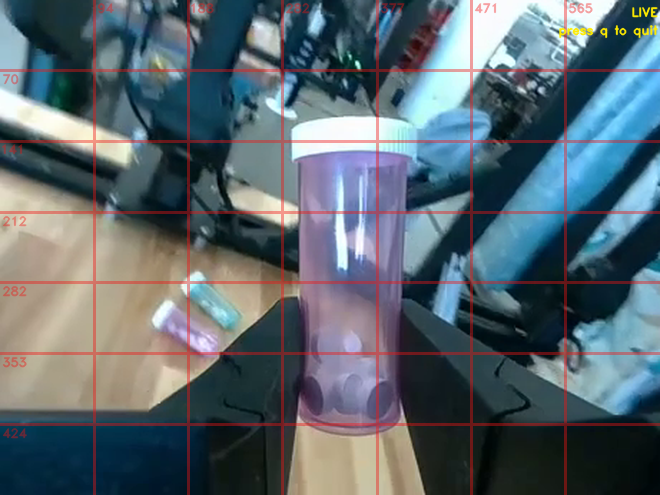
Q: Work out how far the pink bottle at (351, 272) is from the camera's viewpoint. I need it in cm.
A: 9.5
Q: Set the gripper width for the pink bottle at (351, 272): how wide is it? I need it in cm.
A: 2.2
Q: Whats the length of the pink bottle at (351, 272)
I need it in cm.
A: 6.4
